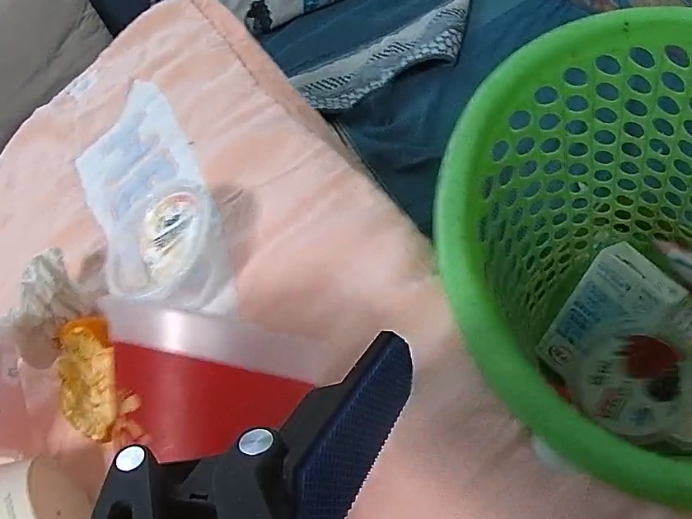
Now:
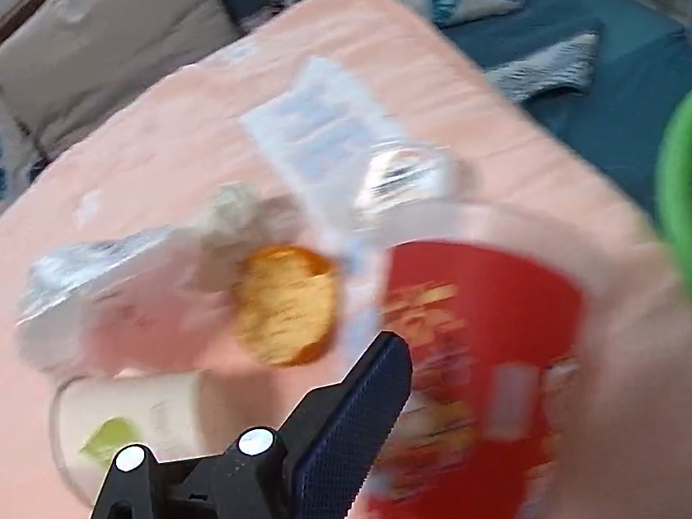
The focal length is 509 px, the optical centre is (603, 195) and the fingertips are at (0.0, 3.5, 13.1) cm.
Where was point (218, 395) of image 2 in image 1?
[64, 474]
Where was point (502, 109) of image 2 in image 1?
[294, 119]
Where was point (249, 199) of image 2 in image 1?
[52, 271]
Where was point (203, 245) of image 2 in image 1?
[17, 330]
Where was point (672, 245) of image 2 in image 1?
[444, 279]
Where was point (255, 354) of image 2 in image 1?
[81, 430]
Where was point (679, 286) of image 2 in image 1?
[452, 333]
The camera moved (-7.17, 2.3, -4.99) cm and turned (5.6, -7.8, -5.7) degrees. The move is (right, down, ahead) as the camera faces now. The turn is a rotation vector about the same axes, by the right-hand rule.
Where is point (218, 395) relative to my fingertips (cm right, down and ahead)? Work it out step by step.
Match in image 1: (64, 474)
Lens distortion: too large to triangulate
Depth ≈ 15.9 cm
Right of the camera ≈ -16.5 cm
Down from the camera ≈ 8.6 cm
Offset = (right, down, depth) - fingertips = (-16.5, 8.6, 15.9) - (0.0, 3.5, 13.1) = (-16.5, 5.1, 2.8) cm
Between the fingers? no
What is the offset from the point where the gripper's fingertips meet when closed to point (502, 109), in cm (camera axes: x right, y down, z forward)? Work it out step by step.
Match in image 1: (294, 119)
Lens distortion: too large to triangulate
Depth ≈ 31.8 cm
Right of the camera ≈ -6.5 cm
Down from the camera ≈ -5.5 cm
Offset = (right, down, depth) - fingertips = (-6.5, -5.5, 31.8) - (0.0, 3.5, 13.1) = (-6.5, -9.0, 18.7) cm
Between the fingers? no
